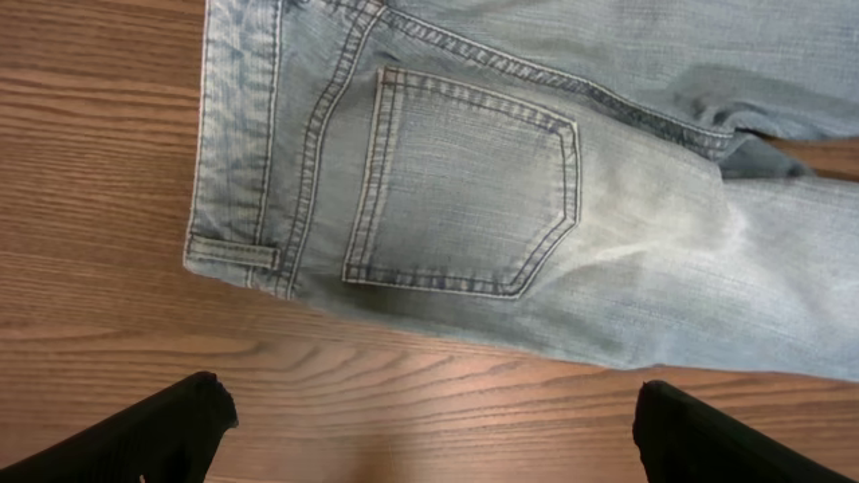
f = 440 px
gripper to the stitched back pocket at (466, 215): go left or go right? right
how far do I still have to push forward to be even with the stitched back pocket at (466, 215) around 176 mm
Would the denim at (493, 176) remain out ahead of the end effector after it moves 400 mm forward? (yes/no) no
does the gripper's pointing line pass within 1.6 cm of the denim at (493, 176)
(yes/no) no
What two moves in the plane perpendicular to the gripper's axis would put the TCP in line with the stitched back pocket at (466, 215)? 22 mm right and 30 mm down
